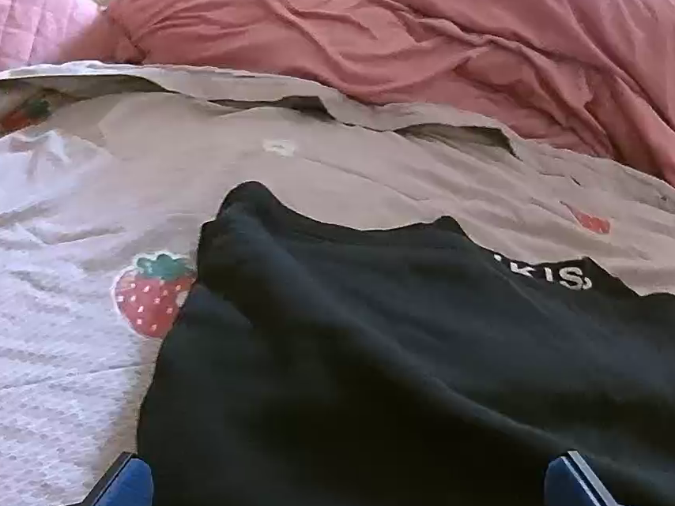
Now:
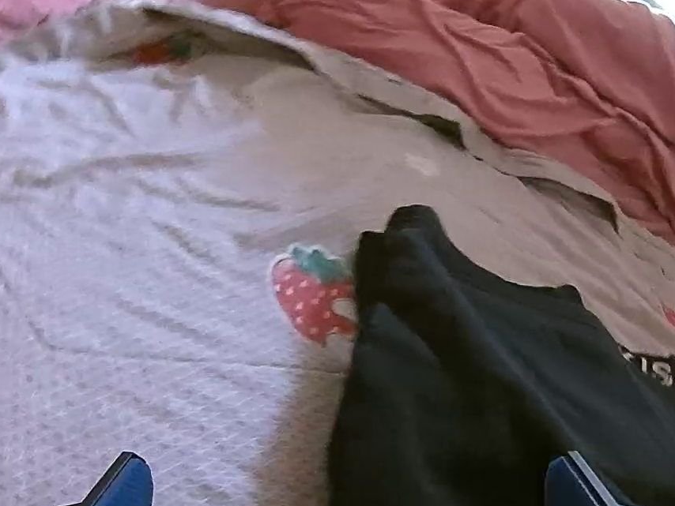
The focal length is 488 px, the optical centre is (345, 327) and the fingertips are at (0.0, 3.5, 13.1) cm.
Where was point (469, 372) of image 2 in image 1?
[281, 325]
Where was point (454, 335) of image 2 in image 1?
[265, 294]
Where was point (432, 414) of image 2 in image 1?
[235, 375]
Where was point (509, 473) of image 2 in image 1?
[341, 418]
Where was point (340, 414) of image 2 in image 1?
[146, 396]
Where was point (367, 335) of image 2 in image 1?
[180, 317]
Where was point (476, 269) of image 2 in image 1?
[320, 226]
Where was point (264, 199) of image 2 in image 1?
[109, 223]
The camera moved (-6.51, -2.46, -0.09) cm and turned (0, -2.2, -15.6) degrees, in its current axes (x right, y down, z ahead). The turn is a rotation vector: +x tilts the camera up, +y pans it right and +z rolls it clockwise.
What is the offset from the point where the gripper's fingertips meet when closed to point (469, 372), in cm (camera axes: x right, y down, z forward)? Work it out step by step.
Match in image 1: (281, 325)
Lens distortion: small
Without the rotation = (281, 325) rotated by (0, 2.2, 15.6) degrees = (303, 310)
Parallax in x = 303 − 469 = -166 px
Pixels from centre = 303 − 345 = -42 px
Depth = (focal length × move right − pixels from centre × move ahead) / parallax = (488 × (-6.51) − (-42) × (-0.09)) / (-166) = (-3176.88 − 3.78) / (-166) = -3180.66 / (-166) = 19.2 cm
Right of the camera = (x − centre x) × depth / focal length = (469 − 345) × 19.2 / 488 = 4.9 cm
Down from the camera = (y − centre y) × depth / focal length = (372 − 327) × 19.2 / 488 = 1.8 cm
Offset = (right, down, depth) − fingertips = (4.9, 1.8, 19.2) − (0.0, 3.5, 13.1) = (4.9, -1.7, 6.1) cm
Is that point where the fingertips would close? no
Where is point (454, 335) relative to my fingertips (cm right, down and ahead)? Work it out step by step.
Match in image 1: (265, 294)
Lens distortion: small
Without the rotation = (265, 294) rotated by (0, 2.2, 15.6) degrees = (296, 277)
Parallax in x = 296 − 454 = -158 px
Pixels from centre = 296 − 345 = -49 px
Depth = (focal length × move right − pixels from centre × move ahead) / parallax = (488 × (-6.51) − (-49) × (-0.09)) / (-158) = (-3176.88 − 4.41) / (-158) = -3181.29 / (-158) = 20.1 cm
Right of the camera = (x − centre x) × depth / focal length = (454 − 345) × 20.1 / 488 = 4.5 cm
Down from the camera = (y − centre y) × depth / focal length = (335 − 327) × 20.1 / 488 = 0.3 cm
Offset = (right, down, depth) − fingertips = (4.5, 0.3, 20.1) − (0.0, 3.5, 13.1) = (4.5, -3.2, 7.0) cm
Is that point where the fingertips would close? no
